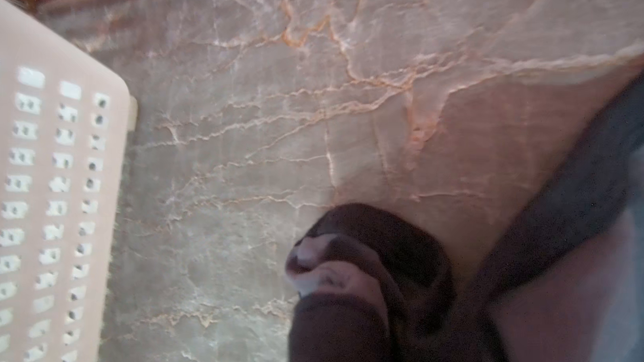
Going by the hand-eye camera, the hand must shift toward the basket seen at x=44, y=191 up.
With respect to the gripper tips, the lateral displacement of the basket seen at x=44, y=191 is 0.143 m left.
The z-distance from the camera to the basket seen at x=44, y=191 is 0.121 m.
